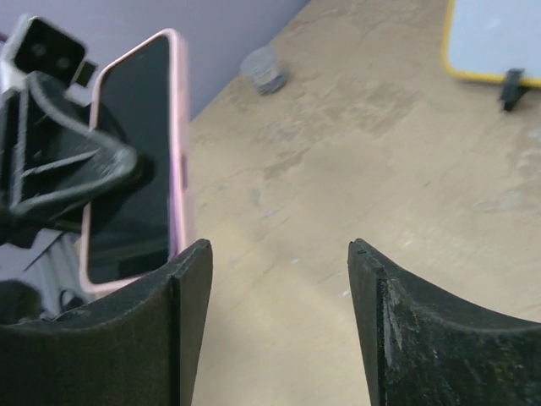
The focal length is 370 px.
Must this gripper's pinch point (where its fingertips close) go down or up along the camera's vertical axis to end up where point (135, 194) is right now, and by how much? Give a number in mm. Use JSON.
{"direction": "up", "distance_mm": 22}

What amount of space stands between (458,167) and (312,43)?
0.390m

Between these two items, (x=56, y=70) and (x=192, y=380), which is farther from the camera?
(x=56, y=70)

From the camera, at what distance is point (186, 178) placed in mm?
192

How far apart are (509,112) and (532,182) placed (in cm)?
9.0

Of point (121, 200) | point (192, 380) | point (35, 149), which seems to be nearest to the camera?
point (192, 380)

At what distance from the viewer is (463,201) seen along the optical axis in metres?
0.333

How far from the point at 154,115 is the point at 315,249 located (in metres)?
0.235

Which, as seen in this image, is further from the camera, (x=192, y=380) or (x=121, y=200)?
(x=121, y=200)

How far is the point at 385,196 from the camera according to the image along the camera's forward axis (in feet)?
1.249

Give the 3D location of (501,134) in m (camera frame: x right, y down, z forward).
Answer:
(0.228, -0.068, 0.352)

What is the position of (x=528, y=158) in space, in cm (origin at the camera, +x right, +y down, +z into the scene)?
(23.5, -4.0, 32.3)

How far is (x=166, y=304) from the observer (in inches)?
3.53

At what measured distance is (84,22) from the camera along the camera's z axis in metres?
0.581

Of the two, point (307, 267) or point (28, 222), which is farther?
point (307, 267)

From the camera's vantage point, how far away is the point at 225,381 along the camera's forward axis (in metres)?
0.353

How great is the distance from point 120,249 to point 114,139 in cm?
6.4

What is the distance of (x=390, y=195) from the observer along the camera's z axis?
0.378 meters

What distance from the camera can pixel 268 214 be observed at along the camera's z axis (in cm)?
45.4

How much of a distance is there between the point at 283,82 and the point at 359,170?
0.853 feet

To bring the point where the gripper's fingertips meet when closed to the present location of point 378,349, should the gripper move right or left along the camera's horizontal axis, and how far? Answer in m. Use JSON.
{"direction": "right", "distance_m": 0.026}

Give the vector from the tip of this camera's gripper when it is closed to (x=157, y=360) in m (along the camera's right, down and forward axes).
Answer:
(-0.030, 0.018, -0.066)

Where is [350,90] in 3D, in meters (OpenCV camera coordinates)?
(0.112, -0.156, 0.511)

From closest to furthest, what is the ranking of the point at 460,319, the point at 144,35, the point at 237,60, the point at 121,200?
1. the point at 460,319
2. the point at 121,200
3. the point at 144,35
4. the point at 237,60

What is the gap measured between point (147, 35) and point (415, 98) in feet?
1.510

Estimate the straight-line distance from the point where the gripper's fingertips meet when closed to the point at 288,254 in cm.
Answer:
25.6

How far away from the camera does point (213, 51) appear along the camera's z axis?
707 mm
